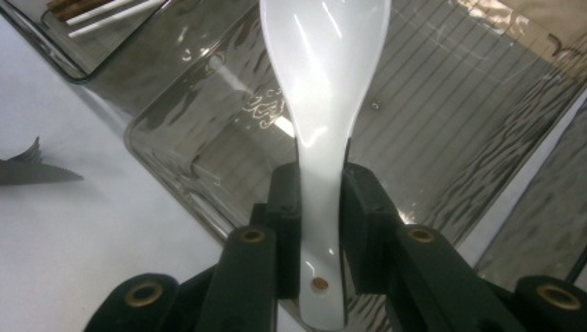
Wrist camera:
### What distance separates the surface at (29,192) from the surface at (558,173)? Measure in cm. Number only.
36.6

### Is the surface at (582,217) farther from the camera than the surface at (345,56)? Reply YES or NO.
YES

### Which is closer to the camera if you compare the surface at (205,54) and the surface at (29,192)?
surface at (205,54)

